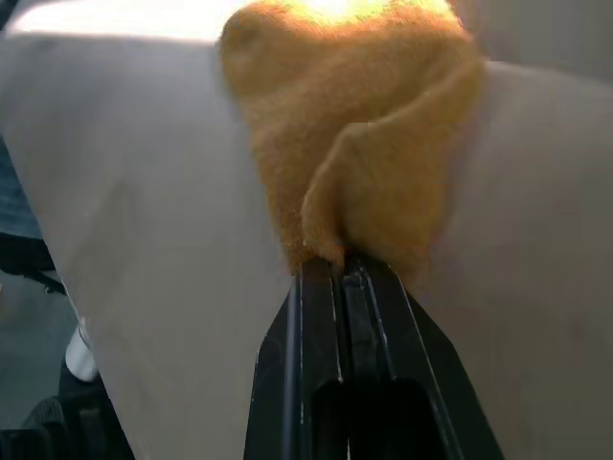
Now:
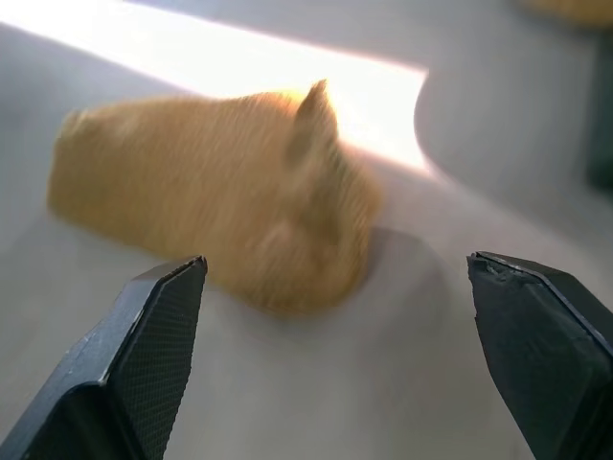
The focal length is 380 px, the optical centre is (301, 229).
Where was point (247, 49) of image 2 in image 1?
out of view
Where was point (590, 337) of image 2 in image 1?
on the gripper
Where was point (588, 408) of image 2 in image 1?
on the gripper
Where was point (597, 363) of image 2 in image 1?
on the gripper
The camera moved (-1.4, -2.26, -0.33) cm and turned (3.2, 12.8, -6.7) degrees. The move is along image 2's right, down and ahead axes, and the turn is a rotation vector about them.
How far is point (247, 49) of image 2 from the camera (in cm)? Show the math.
Same point in image 1: out of view, so can't triangulate
Estimated depth: about 19.7 cm
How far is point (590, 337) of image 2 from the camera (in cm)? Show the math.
Same point in image 1: it moves with the camera, so can't triangulate
Estimated depth: about 6.0 cm
